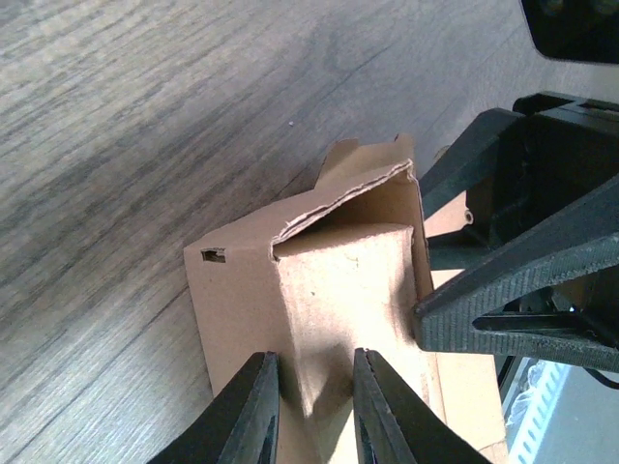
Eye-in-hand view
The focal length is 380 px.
Say the depth of the box at (x=316, y=275). (in centimetres) A rough figure will do. Number only.
9
For the hand to aim right at the box at (x=316, y=275), up or down according to its camera?
up
